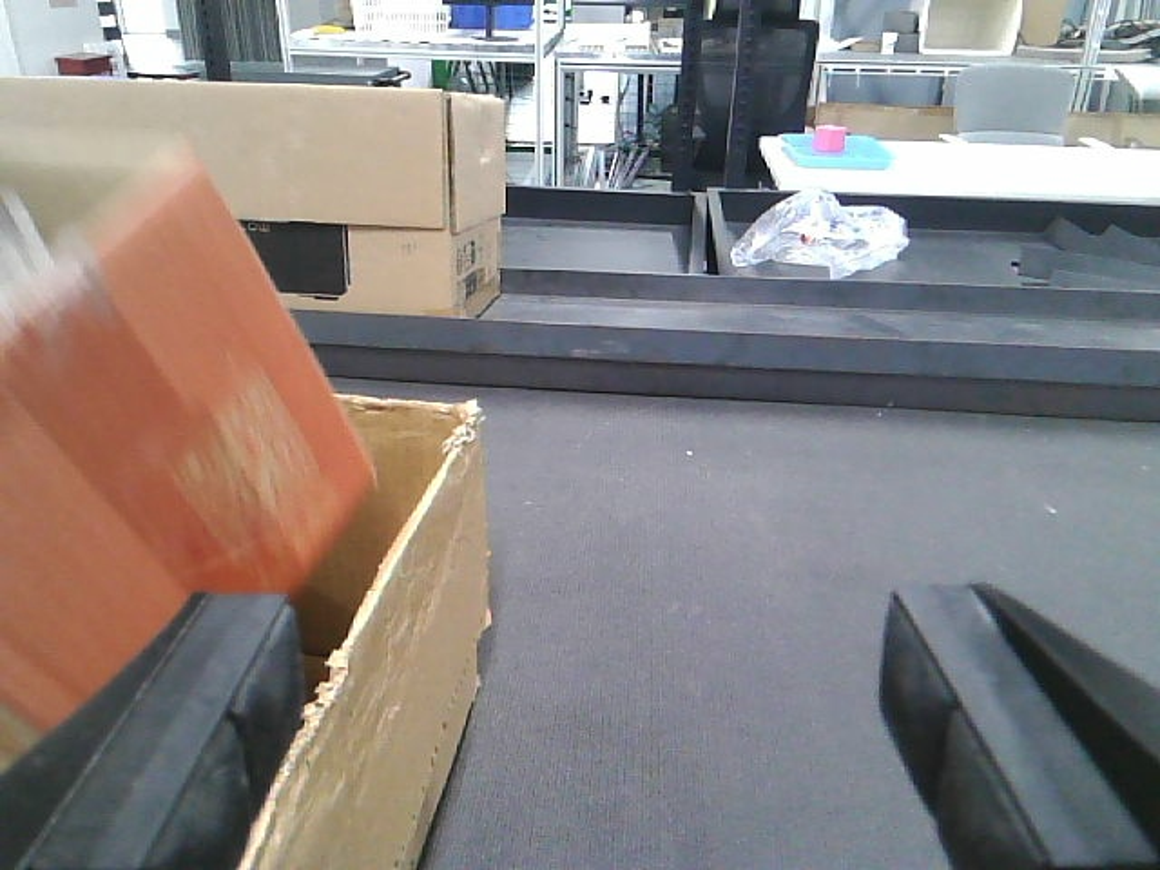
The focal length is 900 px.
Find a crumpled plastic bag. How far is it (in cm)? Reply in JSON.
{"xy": [820, 234], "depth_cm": 153.9}
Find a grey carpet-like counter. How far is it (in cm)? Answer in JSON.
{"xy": [725, 544], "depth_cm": 69.9}
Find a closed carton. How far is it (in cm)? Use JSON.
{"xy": [256, 162], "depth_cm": 85.7}
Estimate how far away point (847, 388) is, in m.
0.898
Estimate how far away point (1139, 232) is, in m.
1.778
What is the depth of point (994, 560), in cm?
68.5
